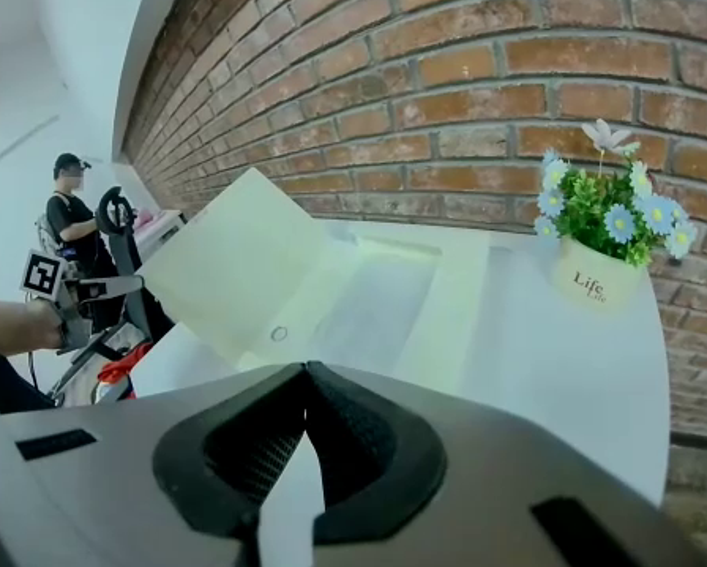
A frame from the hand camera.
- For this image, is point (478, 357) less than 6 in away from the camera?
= No.
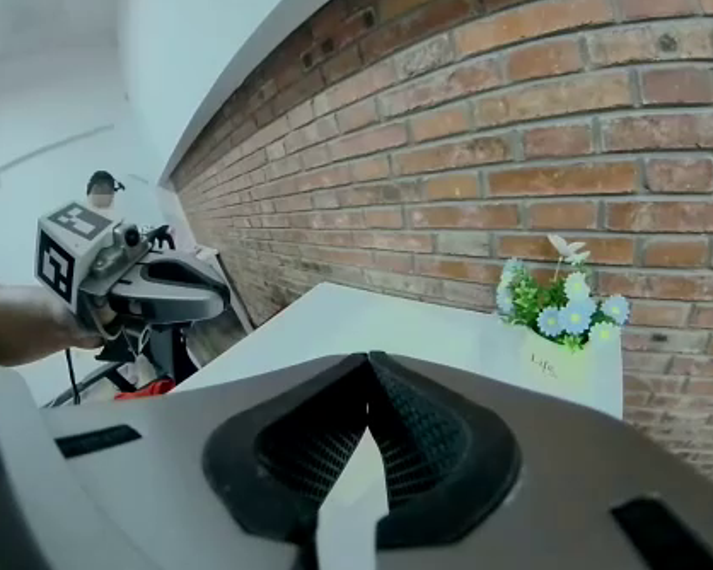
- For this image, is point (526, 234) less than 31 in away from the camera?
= Yes.
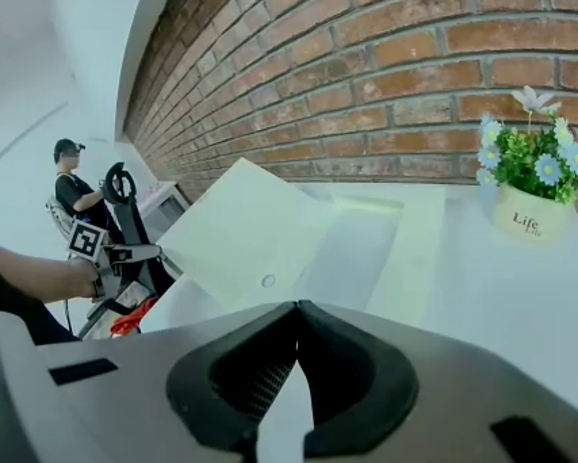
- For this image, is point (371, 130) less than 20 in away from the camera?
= Yes.
